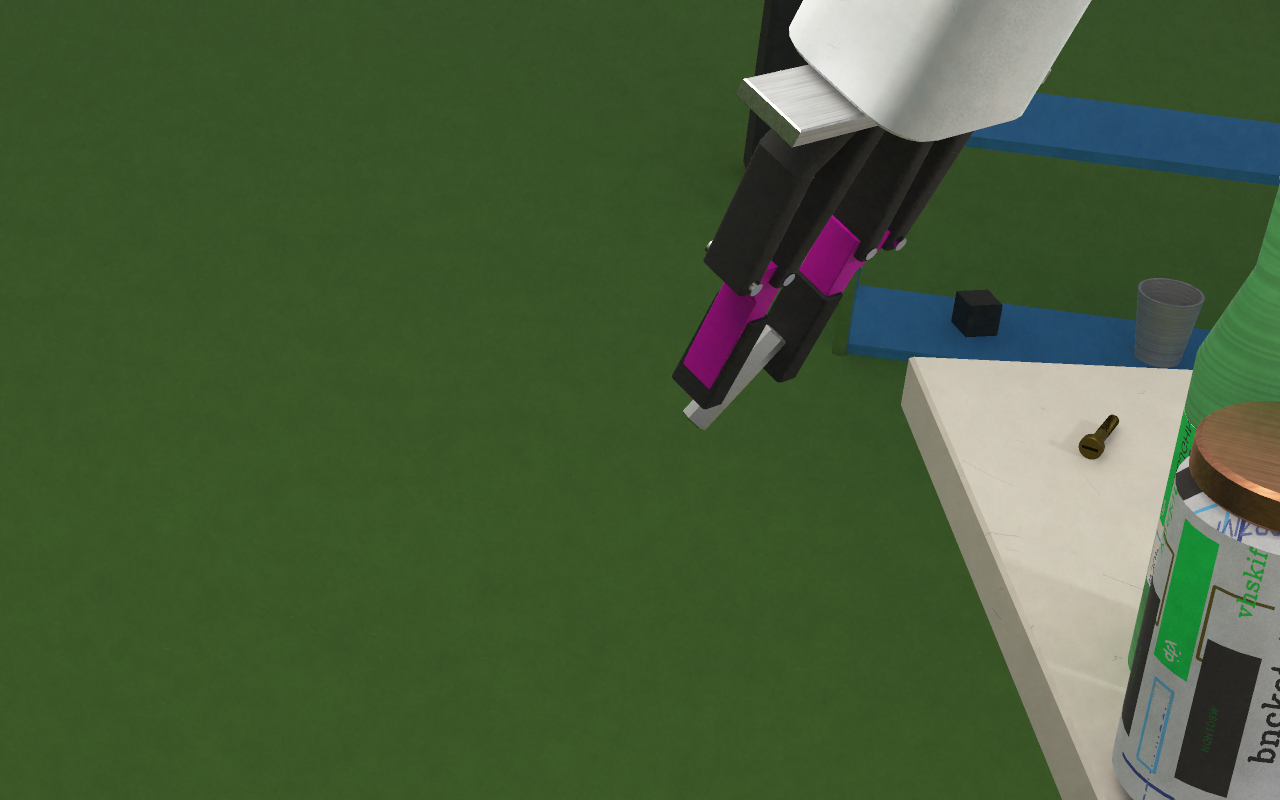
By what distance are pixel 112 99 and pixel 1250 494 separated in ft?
8.511

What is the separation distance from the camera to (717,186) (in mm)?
3269

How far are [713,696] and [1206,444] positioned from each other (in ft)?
4.496

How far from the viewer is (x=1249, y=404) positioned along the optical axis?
3.132ft

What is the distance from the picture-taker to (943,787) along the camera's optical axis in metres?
2.182

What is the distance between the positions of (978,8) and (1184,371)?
2.166ft

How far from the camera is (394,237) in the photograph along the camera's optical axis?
119.42 inches

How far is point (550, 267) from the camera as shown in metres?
3.006

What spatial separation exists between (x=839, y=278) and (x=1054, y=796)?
146.6cm

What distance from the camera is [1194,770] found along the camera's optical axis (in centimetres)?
94.6

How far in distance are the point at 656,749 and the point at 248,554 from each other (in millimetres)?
445

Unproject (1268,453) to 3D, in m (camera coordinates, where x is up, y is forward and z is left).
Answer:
(-0.019, 0.922, -0.219)

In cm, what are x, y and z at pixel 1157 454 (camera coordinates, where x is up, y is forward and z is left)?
(-2.5, 123.2, -24.1)

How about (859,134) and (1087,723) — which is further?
(1087,723)

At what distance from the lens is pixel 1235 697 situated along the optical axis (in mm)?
927

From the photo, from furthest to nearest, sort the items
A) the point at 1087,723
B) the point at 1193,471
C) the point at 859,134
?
the point at 1087,723 → the point at 1193,471 → the point at 859,134

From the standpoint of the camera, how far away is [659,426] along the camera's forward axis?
8.833ft

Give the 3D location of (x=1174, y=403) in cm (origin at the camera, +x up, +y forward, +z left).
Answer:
(-0.2, 128.2, -25.9)

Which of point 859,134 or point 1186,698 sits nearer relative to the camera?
point 859,134

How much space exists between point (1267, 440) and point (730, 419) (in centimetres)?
179.6

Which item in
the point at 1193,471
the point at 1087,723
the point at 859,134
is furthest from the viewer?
the point at 1087,723

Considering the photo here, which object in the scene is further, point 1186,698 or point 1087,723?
point 1087,723

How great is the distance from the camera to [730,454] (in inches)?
104.53
